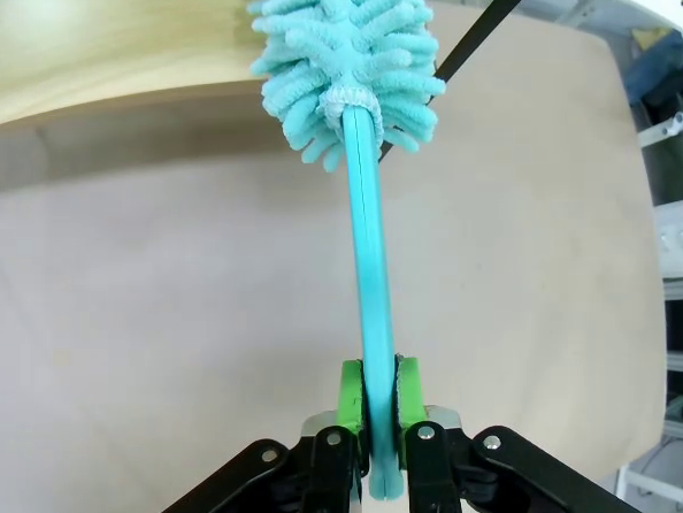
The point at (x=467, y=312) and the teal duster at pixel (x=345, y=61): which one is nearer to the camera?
The teal duster at pixel (x=345, y=61).
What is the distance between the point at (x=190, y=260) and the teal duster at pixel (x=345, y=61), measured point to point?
Approximately 252 mm.
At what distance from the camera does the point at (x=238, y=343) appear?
Approximately 341 mm.
